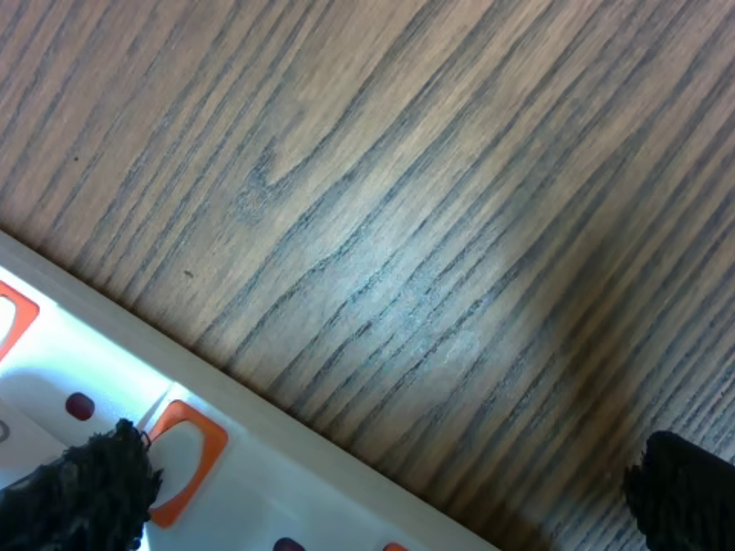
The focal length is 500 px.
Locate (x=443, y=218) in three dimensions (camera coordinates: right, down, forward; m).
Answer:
(0.018, -0.013, 0.115)

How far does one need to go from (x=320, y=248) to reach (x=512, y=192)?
0.047 metres

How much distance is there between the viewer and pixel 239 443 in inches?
4.09

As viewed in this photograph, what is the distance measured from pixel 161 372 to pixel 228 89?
0.235 feet

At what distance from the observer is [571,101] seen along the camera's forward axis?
10.7 centimetres

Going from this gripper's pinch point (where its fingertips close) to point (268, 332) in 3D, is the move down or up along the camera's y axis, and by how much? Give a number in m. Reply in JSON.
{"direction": "up", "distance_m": 0.020}

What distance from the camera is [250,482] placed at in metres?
0.101

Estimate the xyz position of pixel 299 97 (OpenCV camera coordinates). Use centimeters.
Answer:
(-1.7, -4.4, 12.4)

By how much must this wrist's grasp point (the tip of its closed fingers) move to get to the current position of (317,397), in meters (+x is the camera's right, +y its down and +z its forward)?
(-0.019, -0.005, 0.027)

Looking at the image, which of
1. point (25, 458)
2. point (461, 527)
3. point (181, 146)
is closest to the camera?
point (25, 458)

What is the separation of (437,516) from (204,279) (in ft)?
0.263

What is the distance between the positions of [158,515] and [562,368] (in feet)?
0.294

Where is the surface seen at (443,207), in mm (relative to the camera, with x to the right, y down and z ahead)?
(18, -16, 115)

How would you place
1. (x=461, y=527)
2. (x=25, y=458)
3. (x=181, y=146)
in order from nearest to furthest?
(x=25, y=458)
(x=461, y=527)
(x=181, y=146)

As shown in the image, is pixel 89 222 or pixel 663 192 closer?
pixel 663 192

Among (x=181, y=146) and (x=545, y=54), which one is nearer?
(x=545, y=54)

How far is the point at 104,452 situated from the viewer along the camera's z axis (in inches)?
3.26

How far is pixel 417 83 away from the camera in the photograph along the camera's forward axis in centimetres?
11.6

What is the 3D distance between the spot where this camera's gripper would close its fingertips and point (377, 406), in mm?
24

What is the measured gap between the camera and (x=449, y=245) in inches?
4.49

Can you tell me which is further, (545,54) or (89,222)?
(89,222)

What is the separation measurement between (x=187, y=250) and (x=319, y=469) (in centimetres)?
6.5

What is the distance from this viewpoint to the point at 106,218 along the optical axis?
0.138 m

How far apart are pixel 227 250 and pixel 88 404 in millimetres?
46

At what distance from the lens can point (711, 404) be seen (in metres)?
0.100

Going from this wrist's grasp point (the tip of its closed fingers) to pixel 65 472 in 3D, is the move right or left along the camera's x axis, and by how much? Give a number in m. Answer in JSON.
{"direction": "left", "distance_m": 0.050}

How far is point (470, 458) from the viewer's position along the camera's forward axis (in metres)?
0.113
